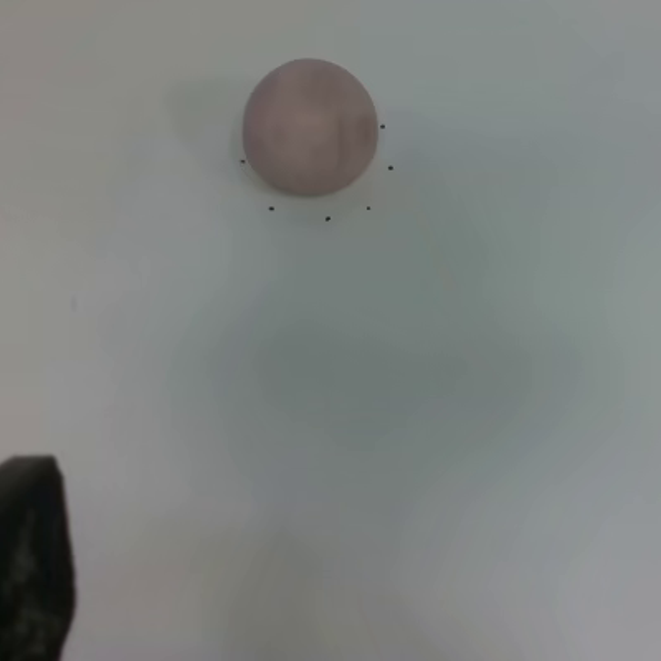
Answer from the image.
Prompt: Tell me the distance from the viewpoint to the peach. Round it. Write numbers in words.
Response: Forty-seven centimetres

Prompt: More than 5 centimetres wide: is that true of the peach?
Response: Yep

